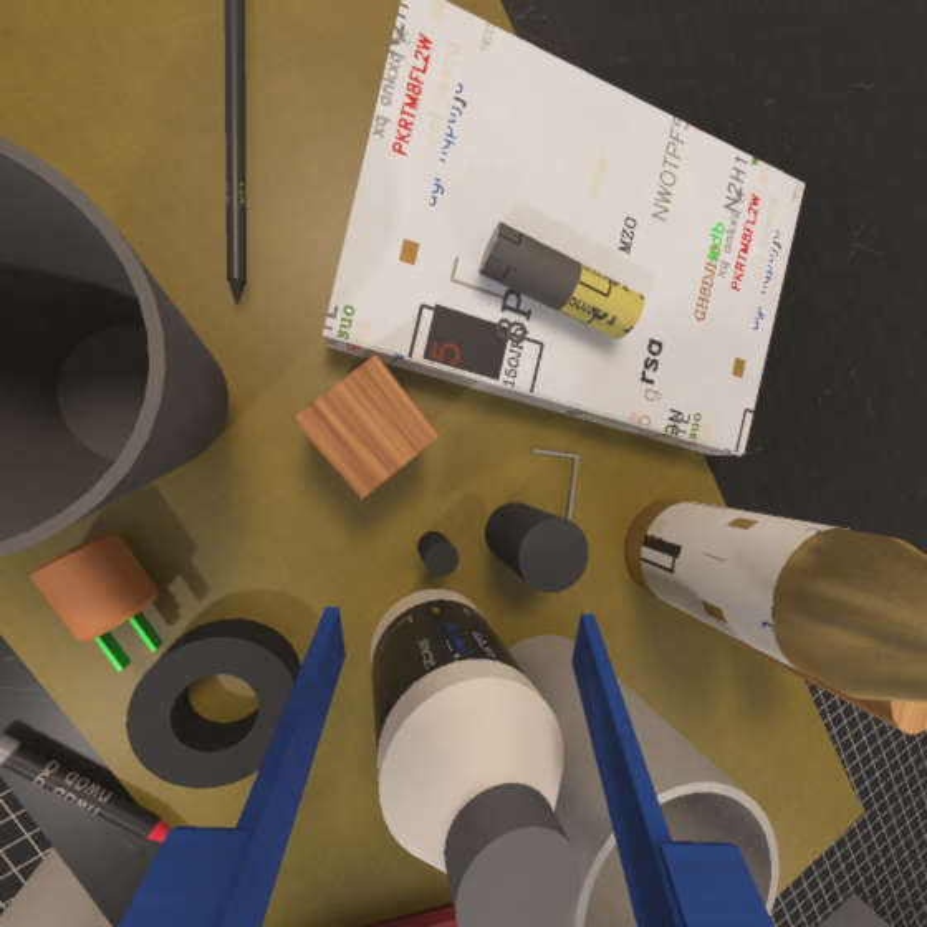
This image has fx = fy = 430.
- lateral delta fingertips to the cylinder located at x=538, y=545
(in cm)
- right 3.1 centimeters
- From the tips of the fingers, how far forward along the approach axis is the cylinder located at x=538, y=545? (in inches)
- 1.6 inches
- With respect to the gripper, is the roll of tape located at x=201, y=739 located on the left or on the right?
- left
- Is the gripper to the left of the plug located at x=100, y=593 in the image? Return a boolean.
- false
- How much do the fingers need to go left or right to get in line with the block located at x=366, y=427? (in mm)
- left 34 millimeters
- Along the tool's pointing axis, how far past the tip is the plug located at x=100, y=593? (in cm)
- 1.4 centimeters
